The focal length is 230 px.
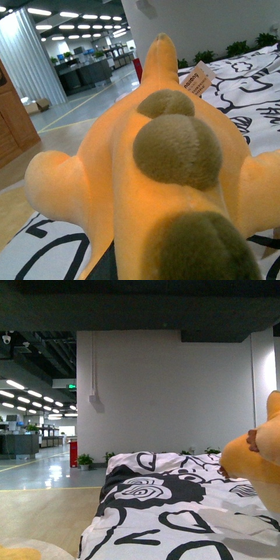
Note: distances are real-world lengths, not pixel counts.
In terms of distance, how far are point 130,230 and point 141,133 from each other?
0.098 feet

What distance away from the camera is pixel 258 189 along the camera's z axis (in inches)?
4.73

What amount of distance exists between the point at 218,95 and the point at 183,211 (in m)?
0.67

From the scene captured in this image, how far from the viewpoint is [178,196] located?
0.216ft

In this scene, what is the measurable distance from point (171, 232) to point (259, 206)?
3.04 inches

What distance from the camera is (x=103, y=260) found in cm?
7.5

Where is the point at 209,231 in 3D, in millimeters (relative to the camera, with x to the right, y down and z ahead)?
(18, 24, 61)

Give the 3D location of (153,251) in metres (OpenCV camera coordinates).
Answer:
(0.004, 0.031, 0.063)

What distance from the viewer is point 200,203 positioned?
0.212ft

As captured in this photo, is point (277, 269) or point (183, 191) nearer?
point (183, 191)

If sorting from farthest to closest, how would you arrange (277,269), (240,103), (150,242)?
1. (240,103)
2. (277,269)
3. (150,242)

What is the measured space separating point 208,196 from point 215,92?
716 mm

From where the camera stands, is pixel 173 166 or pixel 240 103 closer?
pixel 173 166

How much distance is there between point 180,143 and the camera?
6.6 cm

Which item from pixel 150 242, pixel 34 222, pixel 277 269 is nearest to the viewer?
pixel 150 242

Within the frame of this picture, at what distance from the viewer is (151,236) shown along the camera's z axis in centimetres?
6.5

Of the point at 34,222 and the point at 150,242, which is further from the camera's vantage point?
the point at 34,222

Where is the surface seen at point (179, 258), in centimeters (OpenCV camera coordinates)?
(1.0, 3.1, 6.0)

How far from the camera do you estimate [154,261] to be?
6.3 centimetres

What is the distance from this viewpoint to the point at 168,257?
0.201 ft

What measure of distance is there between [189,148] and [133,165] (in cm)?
1.9

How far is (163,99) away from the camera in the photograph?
0.08 m
